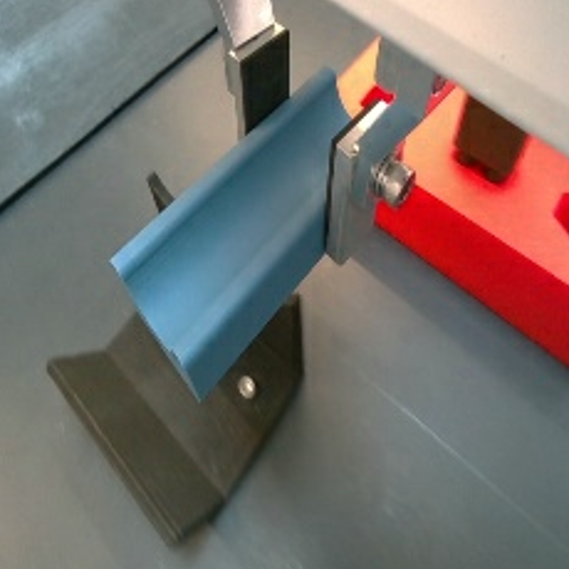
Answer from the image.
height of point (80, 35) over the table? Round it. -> About 5 cm.
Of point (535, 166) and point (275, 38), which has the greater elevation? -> Point (275, 38).
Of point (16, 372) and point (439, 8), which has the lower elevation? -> Point (16, 372).
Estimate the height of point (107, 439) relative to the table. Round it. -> About 4 cm.
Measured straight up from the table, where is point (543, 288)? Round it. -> About 4 cm.
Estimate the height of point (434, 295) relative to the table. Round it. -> About 0 cm.
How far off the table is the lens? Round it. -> About 24 cm.
